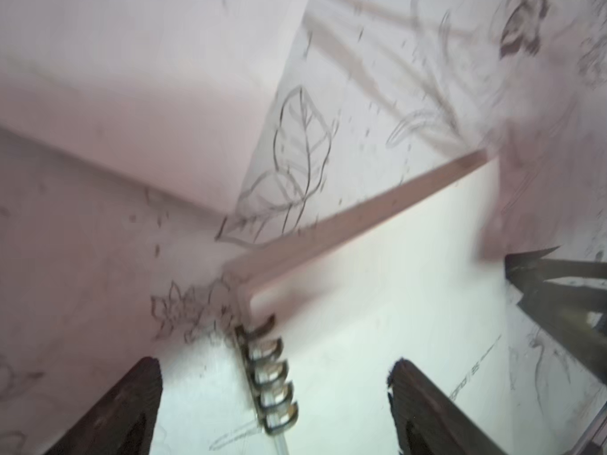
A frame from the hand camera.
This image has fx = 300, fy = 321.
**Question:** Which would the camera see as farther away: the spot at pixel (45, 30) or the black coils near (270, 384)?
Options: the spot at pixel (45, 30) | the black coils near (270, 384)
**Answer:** the black coils near (270, 384)

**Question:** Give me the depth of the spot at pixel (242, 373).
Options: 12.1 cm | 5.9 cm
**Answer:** 12.1 cm

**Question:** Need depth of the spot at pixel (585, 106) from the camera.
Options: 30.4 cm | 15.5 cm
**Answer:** 30.4 cm

